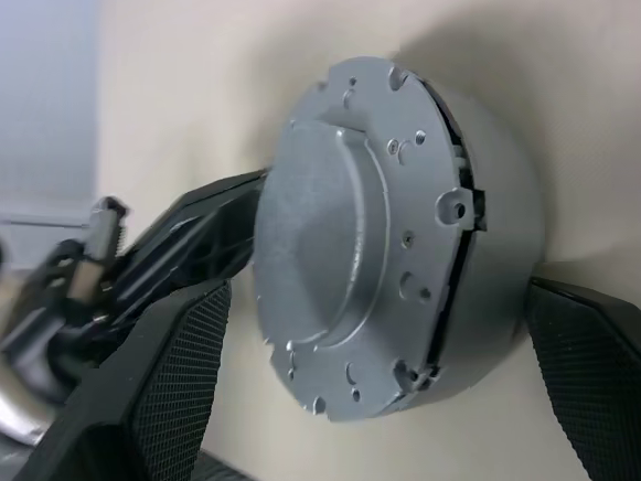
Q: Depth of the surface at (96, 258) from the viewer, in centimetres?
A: I'd estimate 15.0 centimetres.
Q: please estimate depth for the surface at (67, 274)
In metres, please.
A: Close to 0.148 metres.
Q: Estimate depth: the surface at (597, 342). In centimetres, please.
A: That's 7.1 centimetres.
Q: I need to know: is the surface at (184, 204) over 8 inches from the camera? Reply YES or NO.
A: NO.
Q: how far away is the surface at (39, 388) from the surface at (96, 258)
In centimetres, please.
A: Close to 4.6 centimetres.
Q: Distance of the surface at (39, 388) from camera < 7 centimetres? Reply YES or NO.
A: NO.
